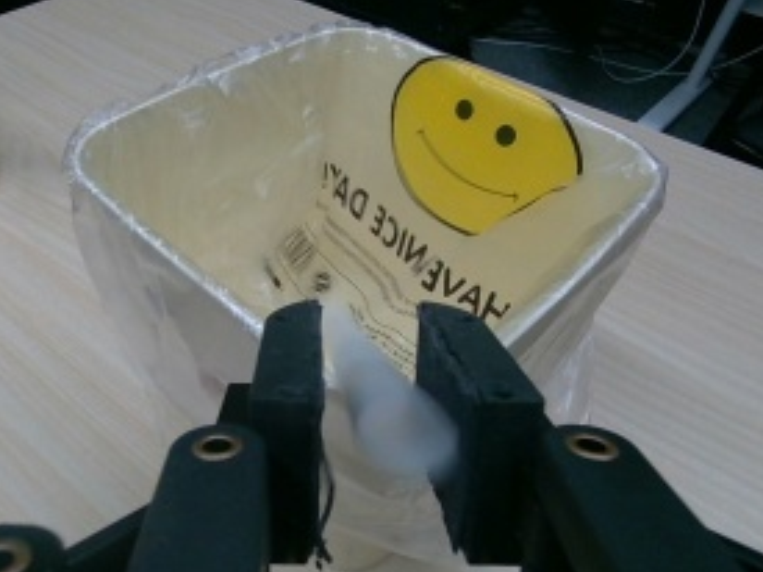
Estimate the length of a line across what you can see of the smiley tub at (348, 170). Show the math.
Physical size ≈ 18.6 cm
Edges: (79, 238), (653, 215)
Apparent size = sqrt((653 - 79)^2 + (238 - 215)^2) = 574 px
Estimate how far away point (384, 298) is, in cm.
28.9
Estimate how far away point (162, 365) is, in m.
0.202
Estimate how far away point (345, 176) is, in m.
0.304
